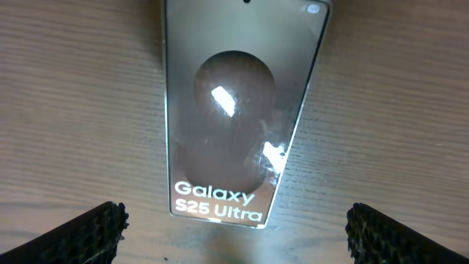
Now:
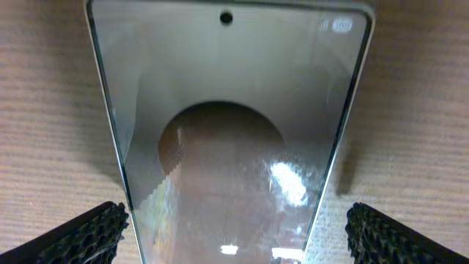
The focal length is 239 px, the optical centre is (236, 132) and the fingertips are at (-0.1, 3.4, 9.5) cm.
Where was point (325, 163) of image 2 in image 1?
[299, 100]
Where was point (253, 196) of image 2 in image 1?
[251, 122]
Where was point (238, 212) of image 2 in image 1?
[240, 133]
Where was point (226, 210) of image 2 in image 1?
[232, 131]
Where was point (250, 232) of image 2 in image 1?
[247, 149]
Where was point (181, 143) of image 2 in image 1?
[208, 81]
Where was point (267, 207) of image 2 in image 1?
[260, 129]
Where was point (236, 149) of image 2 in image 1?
[244, 86]
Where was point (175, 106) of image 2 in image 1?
[206, 54]
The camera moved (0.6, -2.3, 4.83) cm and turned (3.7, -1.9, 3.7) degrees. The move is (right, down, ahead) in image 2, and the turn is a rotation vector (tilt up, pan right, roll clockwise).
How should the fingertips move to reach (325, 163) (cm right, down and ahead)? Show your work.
Match in image 1: (299, 100)
Lens distortion: small
Without the rotation = (299, 100) rotated by (-3.7, 1.9, -3.7) degrees = (305, 111)
Parallax in y = 111 - 163 = -52 px
Pixels from centre = 111 - 132 = -21 px
Depth = (focal length * move down - pixels from centre * move ahead) / parallax = (239 * (-2.3) - (-21) * 4.83) / (-52) = (-549.7 - (-101.43)) / (-52) = -448.27 / (-52) = 8.6 cm
Right of the camera = (x - centre x) * depth / focal length = (325 - 236) * 8.6 / 239 = 3.2 cm
Down from the camera = (y - centre y) * depth / focal length = (163 - 132) * 8.6 / 239 = 1.1 cm
Offset = (right, down, depth) - fingertips = (3.2, 1.1, 8.6) - (-0.1, 3.4, 9.5) = (3.3, -2.3, -0.9) cm
Between the fingers? no
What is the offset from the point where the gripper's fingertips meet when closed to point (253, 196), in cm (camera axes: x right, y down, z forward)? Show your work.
Match in image 1: (251, 122)
Lens distortion: small
Without the rotation = (251, 122) rotated by (-3.7, 1.9, -3.7) degrees = (259, 136)
Parallax in y = 136 - 196 = -60 px
Pixels from centre = 136 - 132 = 4 px
Depth = (focal length * move down - pixels from centre * move ahead) / parallax = (239 * (-2.3) - 4 * 4.83) / (-60) = (-549.7 - 19.32) / (-60) = -569.02 / (-60) = 9.5 cm
Right of the camera = (x - centre x) * depth / focal length = (253 - 236) * 9.5 / 239 = 0.7 cm
Down from the camera = (y - centre y) * depth / focal length = (196 - 132) * 9.5 / 239 = 2.5 cm
Offset = (right, down, depth) - fingertips = (0.7, 2.5, 9.5) - (-0.1, 3.4, 9.5) = (0.8, -0.9, 0.0) cm
Between the fingers? yes
